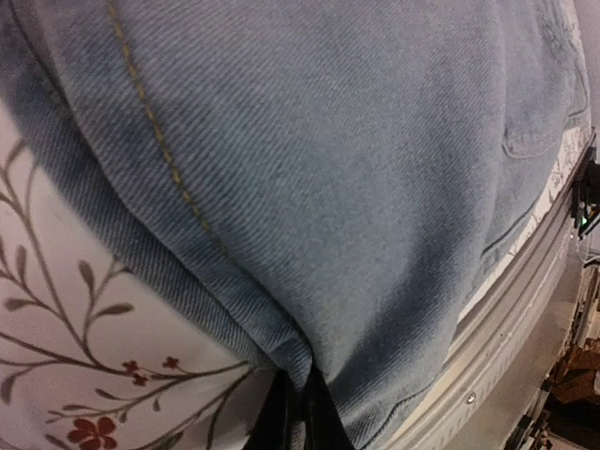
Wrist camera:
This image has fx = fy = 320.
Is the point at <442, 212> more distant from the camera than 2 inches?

yes

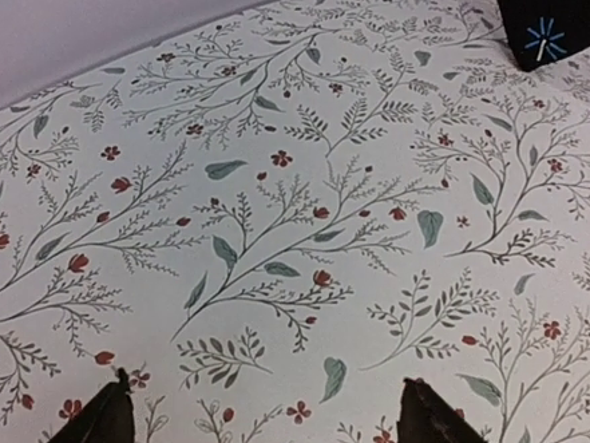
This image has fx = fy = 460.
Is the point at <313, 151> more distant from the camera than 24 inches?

no

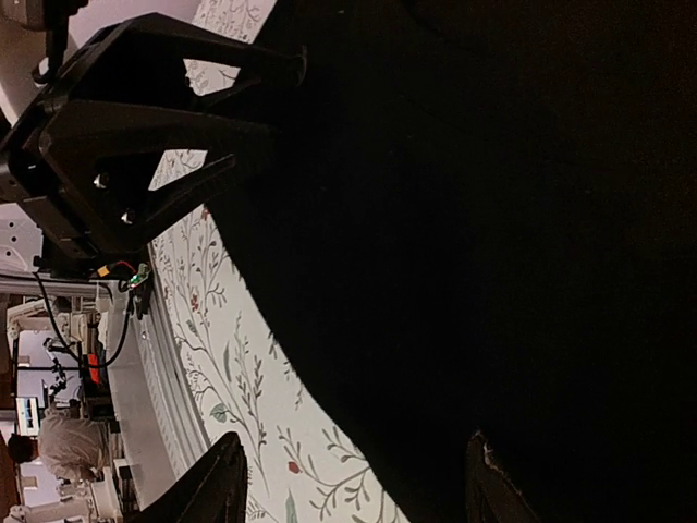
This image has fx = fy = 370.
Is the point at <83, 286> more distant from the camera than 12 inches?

yes

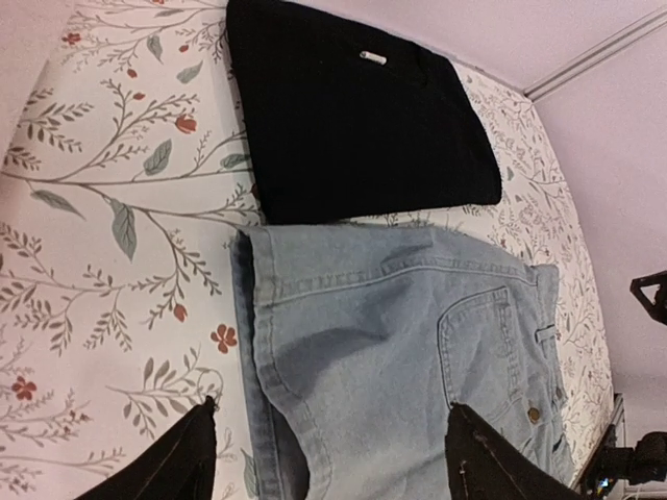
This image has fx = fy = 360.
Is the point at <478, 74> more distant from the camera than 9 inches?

yes

